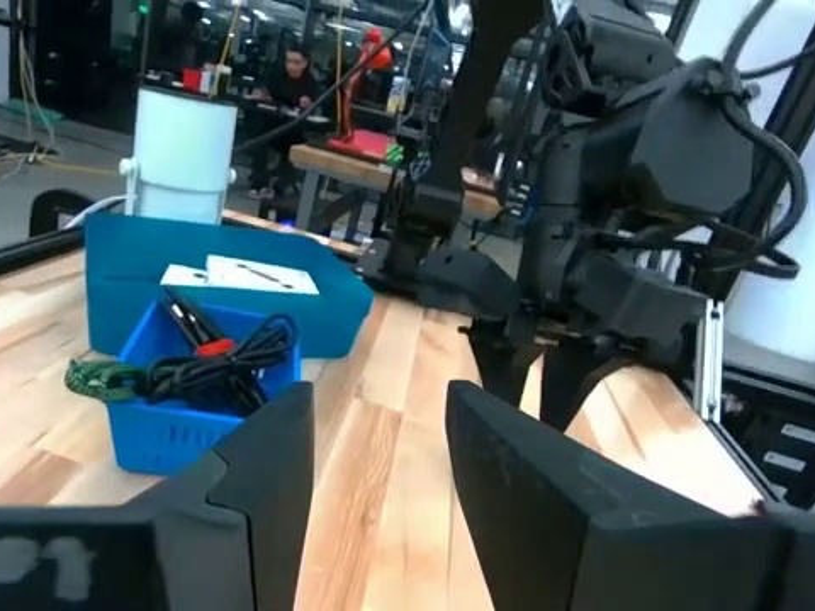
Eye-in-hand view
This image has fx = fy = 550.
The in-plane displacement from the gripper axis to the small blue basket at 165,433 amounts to 107 millimetres left and 114 millimetres down.
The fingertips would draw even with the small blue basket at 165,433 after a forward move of 169 millimetres.
